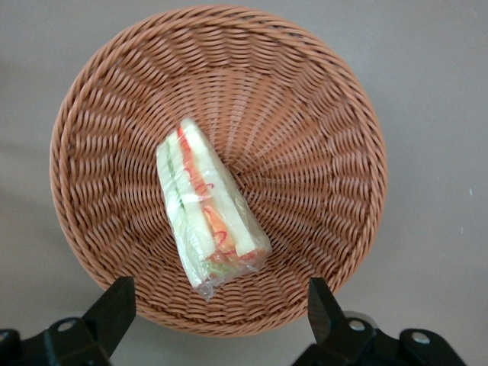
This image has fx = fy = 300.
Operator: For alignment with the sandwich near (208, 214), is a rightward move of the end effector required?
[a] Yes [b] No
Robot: b
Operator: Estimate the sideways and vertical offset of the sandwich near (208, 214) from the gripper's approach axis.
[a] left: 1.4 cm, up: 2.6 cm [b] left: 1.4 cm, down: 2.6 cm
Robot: a
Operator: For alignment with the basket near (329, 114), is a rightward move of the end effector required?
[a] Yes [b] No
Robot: a
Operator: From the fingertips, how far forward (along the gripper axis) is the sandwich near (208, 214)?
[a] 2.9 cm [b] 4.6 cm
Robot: b
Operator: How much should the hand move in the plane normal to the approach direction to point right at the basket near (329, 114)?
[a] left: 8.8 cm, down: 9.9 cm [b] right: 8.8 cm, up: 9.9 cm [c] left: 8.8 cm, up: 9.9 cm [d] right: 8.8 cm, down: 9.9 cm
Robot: b
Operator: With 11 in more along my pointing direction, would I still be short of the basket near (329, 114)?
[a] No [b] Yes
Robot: a
